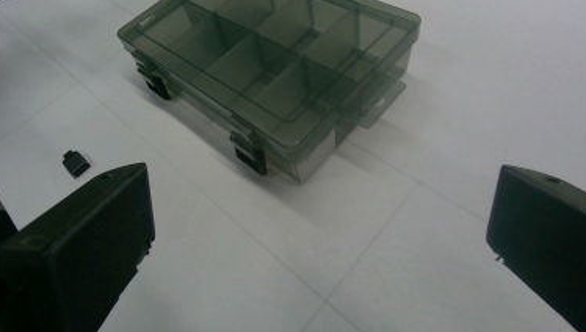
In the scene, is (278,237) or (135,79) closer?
(278,237)

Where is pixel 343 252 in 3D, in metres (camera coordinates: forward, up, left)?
(0.201, -0.051, -0.030)

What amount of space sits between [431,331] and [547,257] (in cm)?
11.8

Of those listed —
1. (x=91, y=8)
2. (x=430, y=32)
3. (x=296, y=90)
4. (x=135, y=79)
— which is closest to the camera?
(x=296, y=90)

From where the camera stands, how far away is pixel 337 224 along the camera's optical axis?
0.211 meters

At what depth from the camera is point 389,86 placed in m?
0.222

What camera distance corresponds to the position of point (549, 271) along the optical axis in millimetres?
77

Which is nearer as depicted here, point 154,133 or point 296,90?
point 296,90

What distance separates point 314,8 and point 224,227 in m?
0.193

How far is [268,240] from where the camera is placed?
0.212 meters

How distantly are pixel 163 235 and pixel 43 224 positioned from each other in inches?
6.79

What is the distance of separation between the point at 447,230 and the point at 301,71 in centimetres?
13.5

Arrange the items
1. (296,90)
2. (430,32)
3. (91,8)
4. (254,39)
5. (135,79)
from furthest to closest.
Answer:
(91,8)
(135,79)
(430,32)
(254,39)
(296,90)

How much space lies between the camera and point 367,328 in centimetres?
18.0

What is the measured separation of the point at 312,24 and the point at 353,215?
0.580 feet

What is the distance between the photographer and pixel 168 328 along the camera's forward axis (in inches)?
7.73

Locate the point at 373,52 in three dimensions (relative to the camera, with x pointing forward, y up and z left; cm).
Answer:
(21.4, 7.2, -5.1)

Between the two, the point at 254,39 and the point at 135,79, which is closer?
the point at 254,39

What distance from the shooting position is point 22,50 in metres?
0.360

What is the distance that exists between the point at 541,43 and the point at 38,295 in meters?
0.326

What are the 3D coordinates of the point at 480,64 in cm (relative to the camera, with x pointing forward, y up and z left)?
(25.5, 7.6, -14.1)

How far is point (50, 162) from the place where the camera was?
275 millimetres

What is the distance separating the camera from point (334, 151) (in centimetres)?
23.6
